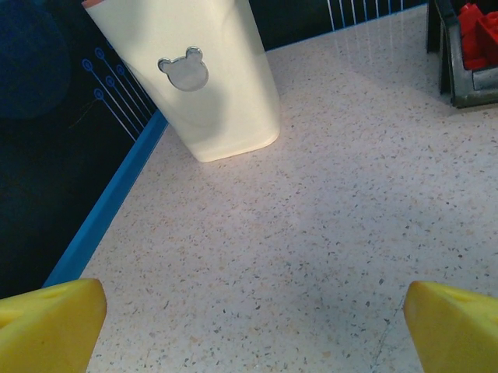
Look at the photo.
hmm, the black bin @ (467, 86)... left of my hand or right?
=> right
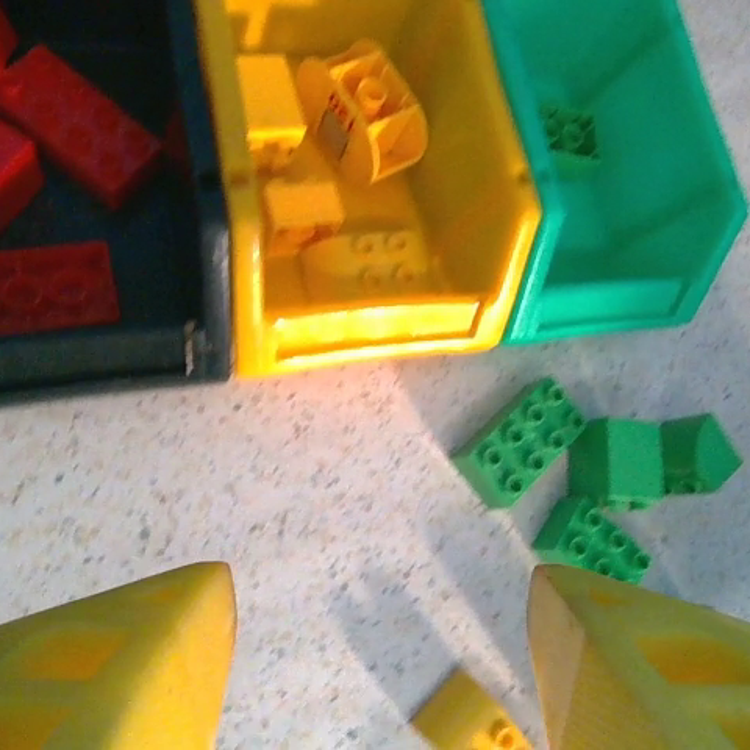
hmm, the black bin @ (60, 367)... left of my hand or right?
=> left
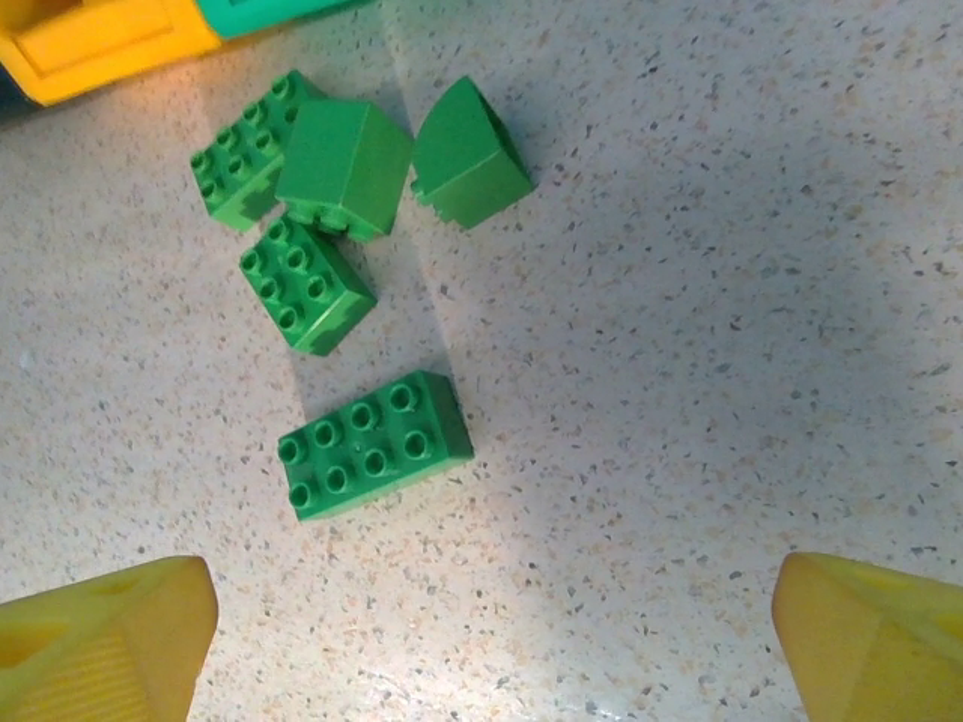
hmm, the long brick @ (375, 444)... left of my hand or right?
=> left
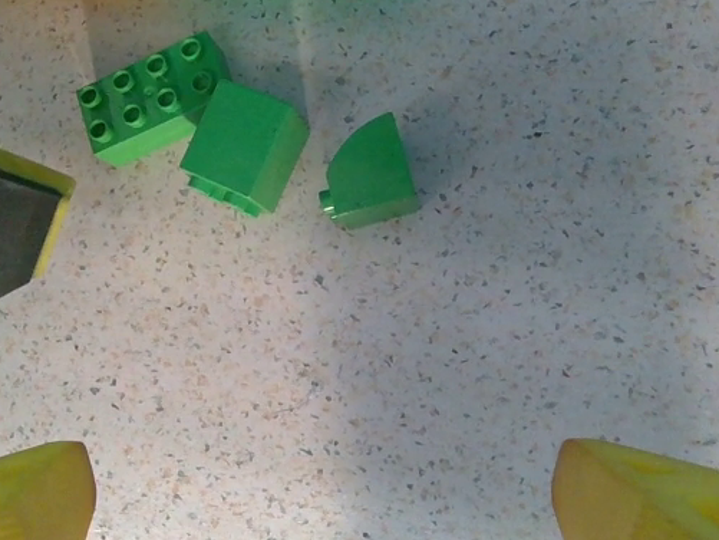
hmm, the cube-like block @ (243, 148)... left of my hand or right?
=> left
